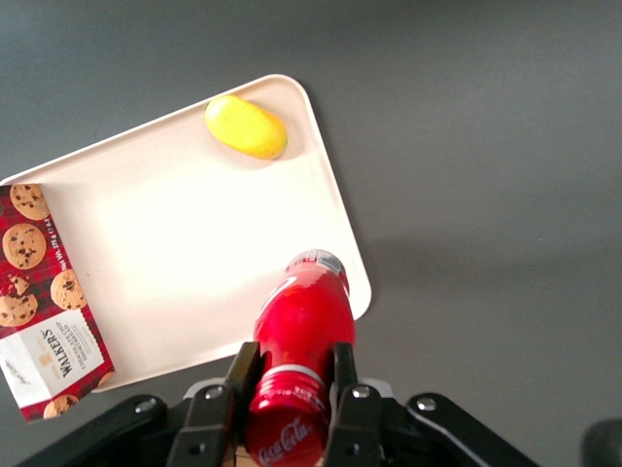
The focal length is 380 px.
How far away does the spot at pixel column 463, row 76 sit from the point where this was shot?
364 millimetres.
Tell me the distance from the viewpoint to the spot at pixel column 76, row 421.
464 millimetres.
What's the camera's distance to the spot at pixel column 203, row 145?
394 millimetres.
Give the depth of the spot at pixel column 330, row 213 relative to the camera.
393 millimetres.
